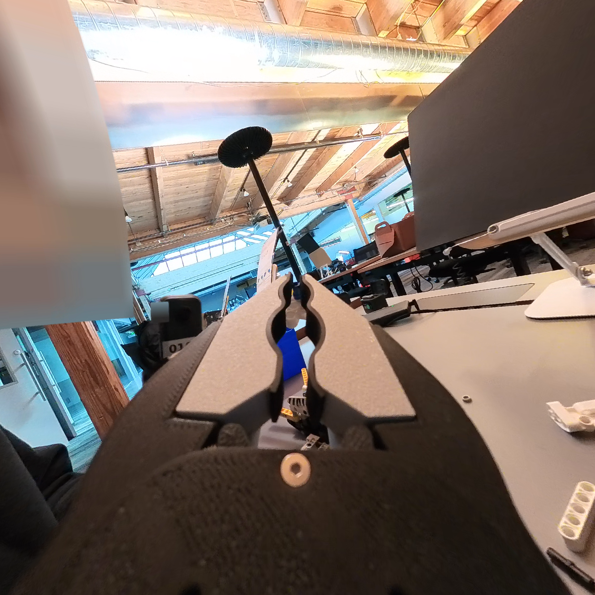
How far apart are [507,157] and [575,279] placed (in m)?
0.218

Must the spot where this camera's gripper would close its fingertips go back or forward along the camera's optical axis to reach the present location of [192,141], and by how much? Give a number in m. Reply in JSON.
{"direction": "forward", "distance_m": 2.154}

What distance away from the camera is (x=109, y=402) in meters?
1.526

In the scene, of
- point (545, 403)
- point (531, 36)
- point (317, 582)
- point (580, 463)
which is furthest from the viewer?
point (531, 36)

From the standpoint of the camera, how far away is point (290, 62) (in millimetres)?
2148

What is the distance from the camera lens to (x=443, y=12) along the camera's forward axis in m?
3.234

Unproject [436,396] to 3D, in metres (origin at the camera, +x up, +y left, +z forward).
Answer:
(-0.027, -0.038, 0.068)

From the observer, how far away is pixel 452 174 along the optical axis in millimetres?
412

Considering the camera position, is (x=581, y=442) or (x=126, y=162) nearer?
(x=581, y=442)

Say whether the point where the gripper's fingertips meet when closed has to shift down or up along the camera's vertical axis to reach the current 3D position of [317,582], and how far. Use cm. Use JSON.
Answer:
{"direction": "down", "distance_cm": 5.7}

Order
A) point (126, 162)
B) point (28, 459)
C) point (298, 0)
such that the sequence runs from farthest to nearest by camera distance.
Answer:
point (126, 162) → point (298, 0) → point (28, 459)

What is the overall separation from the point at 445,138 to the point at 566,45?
15.0cm

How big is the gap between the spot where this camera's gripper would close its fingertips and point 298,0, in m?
3.210

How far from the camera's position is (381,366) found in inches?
3.05

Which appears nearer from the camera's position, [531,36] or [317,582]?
[317,582]

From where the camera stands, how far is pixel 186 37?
1668mm

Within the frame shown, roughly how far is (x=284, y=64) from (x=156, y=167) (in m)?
2.371

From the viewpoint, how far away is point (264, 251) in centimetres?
158.4

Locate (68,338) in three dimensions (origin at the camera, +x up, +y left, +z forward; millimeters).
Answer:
(-246, 1359, 1483)

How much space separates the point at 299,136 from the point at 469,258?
3.854 m

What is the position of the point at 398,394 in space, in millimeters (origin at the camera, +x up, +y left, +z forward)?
(-27, -28, 69)

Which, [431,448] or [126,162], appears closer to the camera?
[431,448]

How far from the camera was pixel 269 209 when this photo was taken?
180.4 centimetres

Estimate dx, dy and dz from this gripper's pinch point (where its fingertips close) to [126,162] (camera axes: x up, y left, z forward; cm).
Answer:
(189.5, 240.8, 337.1)

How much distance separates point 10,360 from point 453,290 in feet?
17.798

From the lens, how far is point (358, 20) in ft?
9.406

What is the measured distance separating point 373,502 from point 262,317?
6.6cm
